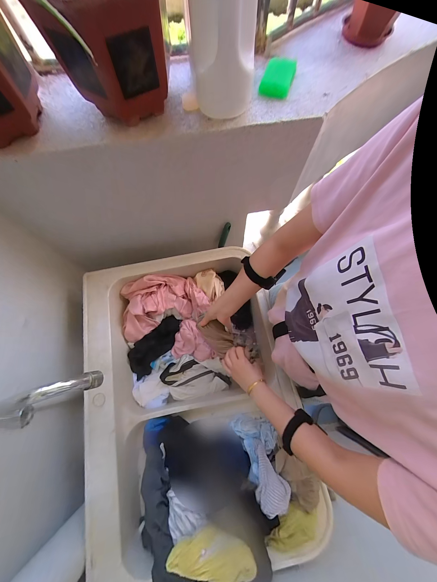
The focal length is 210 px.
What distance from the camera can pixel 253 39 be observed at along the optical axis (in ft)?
1.226

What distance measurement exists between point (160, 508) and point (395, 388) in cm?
58.2

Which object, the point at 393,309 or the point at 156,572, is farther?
the point at 156,572

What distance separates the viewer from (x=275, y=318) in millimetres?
517

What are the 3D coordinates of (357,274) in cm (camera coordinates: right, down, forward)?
(16.2, -1.9, 24.6)

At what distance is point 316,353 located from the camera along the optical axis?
336 mm

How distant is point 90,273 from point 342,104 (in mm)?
830

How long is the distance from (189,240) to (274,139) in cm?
41.5

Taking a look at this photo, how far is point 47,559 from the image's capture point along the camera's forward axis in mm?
449

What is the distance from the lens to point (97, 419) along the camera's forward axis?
59.2cm

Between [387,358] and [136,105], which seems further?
[136,105]

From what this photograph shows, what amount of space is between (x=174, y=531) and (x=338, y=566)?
38.2 centimetres

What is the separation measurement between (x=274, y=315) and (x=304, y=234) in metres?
0.207

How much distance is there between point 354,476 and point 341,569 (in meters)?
0.414

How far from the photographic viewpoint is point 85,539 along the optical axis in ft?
1.653

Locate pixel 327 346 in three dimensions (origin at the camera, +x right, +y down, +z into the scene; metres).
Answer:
(0.159, 0.081, 0.309)

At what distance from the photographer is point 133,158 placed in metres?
0.477

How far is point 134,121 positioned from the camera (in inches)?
17.37

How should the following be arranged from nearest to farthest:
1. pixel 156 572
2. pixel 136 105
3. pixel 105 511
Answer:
pixel 136 105
pixel 156 572
pixel 105 511

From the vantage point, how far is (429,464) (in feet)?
0.662

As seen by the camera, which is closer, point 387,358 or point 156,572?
point 387,358

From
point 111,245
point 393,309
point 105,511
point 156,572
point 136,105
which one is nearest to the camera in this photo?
point 393,309

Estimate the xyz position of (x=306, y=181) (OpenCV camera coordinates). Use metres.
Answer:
(0.275, -0.343, 0.666)
